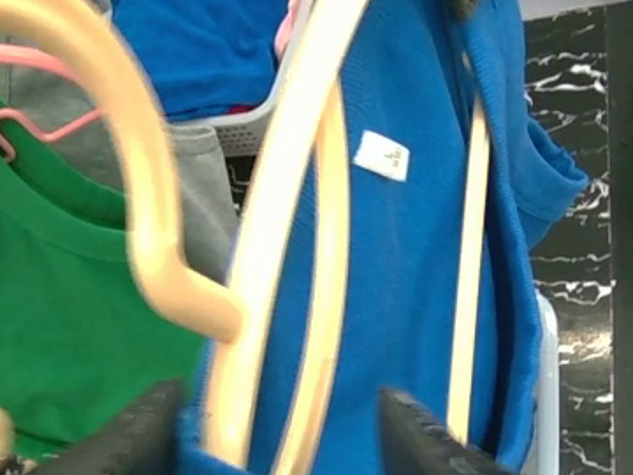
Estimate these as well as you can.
Estimate depth: the spot at (183, 102).
Answer: 83.2 cm
For this image, determine the depth of the spot at (551, 273).
Answer: 65.8 cm
Depth reading at the spot at (180, 347)?
Answer: 52.3 cm
Find the depth of the spot at (361, 74).
Answer: 20.1 cm
How far is the spot at (80, 284) from where the picture was taken?
Answer: 45.2 cm
Which of the two, the spot at (565, 312) or the spot at (125, 442), is further from the camera?
Answer: the spot at (565, 312)
